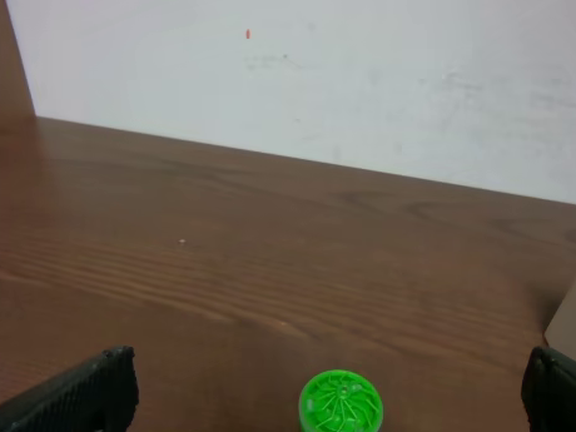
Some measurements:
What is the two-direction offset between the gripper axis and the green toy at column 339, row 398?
right: 10 mm and down: 131 mm
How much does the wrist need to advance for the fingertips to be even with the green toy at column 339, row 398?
104 mm
